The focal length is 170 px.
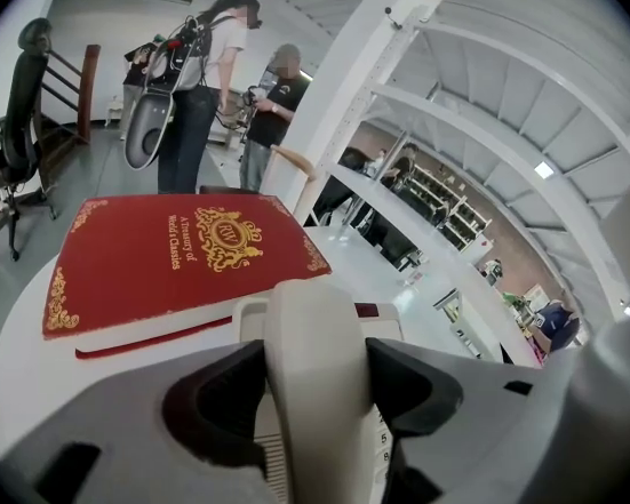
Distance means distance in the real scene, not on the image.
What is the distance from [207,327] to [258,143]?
1.538m

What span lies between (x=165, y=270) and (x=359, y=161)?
1.196 metres

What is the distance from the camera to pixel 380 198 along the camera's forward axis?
0.705 meters

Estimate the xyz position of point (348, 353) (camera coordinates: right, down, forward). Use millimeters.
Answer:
(15, 47, 72)

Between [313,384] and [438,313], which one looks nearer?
[313,384]

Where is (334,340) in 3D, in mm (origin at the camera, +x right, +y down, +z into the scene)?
(9, 40, 72)

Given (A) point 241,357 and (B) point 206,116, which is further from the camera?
(B) point 206,116

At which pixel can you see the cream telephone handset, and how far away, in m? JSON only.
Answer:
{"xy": [315, 400], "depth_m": 0.059}

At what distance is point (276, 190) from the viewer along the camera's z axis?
88.4cm

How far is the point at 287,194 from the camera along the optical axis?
2.867ft

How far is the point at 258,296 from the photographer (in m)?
0.143

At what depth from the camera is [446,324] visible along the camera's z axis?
989 millimetres

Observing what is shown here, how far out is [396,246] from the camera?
1383mm

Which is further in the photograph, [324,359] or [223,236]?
[223,236]

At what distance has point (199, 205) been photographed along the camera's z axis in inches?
7.47

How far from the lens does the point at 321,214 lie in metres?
1.347

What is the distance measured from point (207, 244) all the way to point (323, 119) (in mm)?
786
